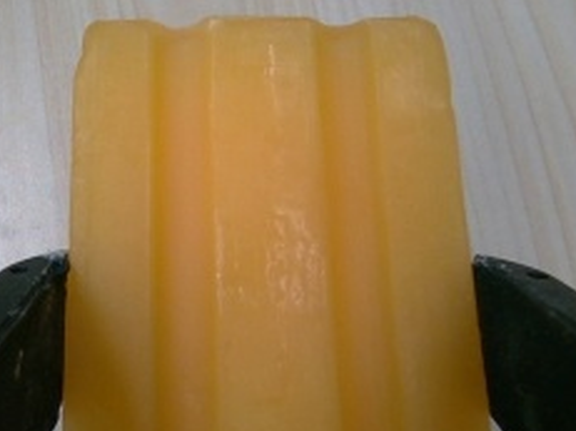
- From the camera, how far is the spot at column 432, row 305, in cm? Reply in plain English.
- Relative to the camera, the spot at column 432, row 305 sits at a depth of 8.0 centimetres.
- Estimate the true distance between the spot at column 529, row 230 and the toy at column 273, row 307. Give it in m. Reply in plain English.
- The spot at column 529, row 230 and the toy at column 273, row 307 are 0.149 metres apart.
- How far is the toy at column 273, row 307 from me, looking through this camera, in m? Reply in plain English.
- The estimated depth of the toy at column 273, row 307 from the camera is 0.077 metres.
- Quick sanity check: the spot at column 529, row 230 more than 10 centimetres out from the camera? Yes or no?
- yes
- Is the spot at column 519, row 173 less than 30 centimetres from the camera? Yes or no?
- yes
